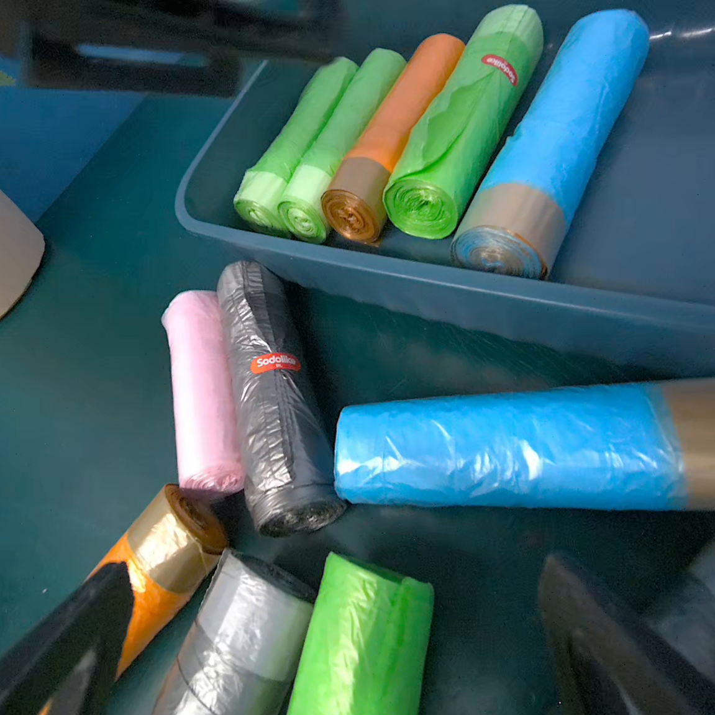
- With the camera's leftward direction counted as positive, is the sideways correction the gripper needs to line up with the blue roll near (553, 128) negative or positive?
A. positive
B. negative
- B
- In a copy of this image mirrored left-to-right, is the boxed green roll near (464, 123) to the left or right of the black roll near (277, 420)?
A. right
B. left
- B
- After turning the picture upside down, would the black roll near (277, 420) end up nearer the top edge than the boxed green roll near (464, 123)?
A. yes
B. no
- A
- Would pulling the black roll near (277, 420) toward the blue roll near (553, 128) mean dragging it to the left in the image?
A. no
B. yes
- A
